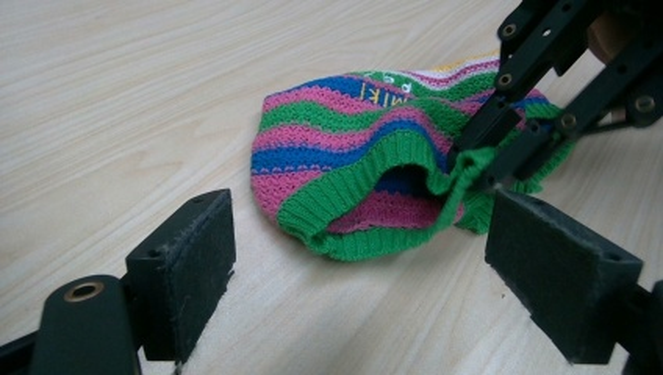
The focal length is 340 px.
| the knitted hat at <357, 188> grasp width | 12 centimeters. |
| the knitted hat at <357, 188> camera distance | 16 centimeters. |
